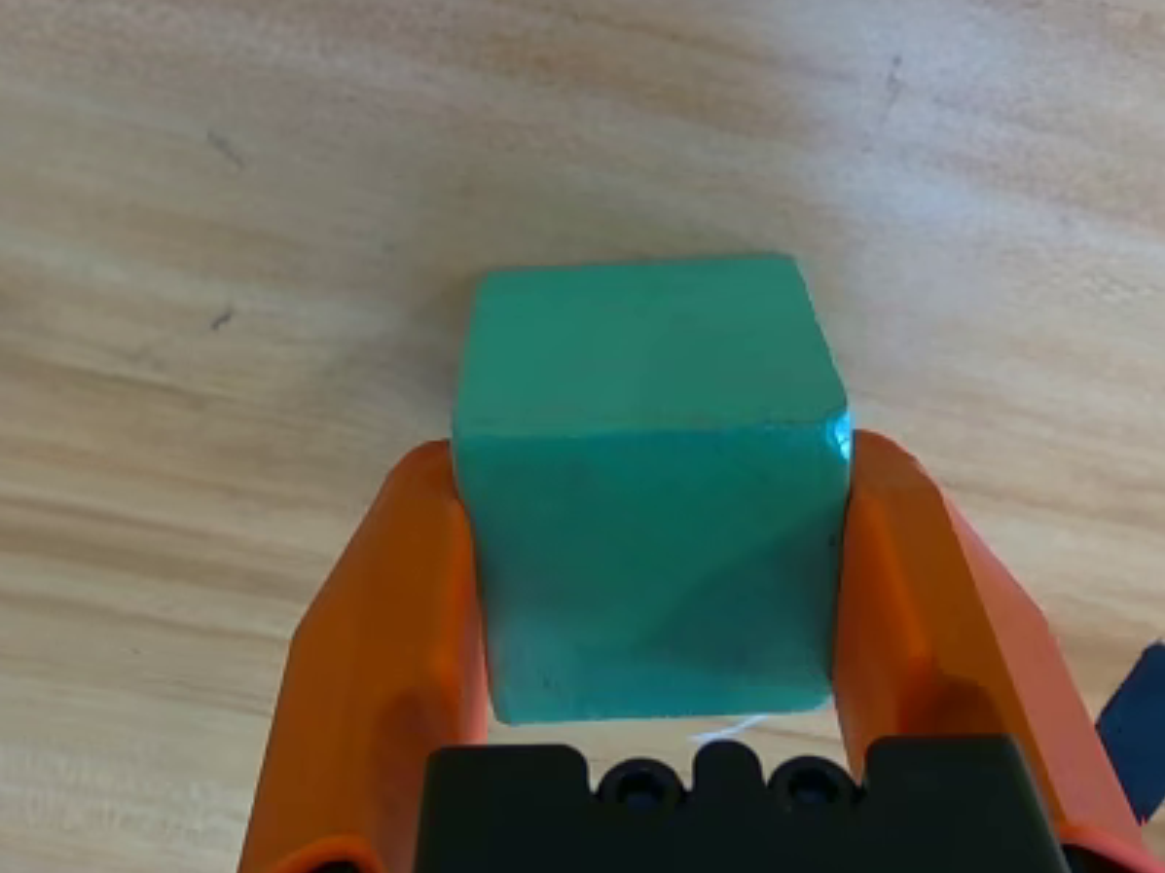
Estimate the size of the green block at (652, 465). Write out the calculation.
Physical size ≈ 5.6 cm
Endpoints: (644, 265), (664, 714)
Size in pixels = sqrt((664 - 644)^2 + (714 - 265)^2) = 449 px
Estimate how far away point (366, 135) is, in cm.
14.1
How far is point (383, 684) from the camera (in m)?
0.103
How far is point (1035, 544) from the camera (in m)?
0.172
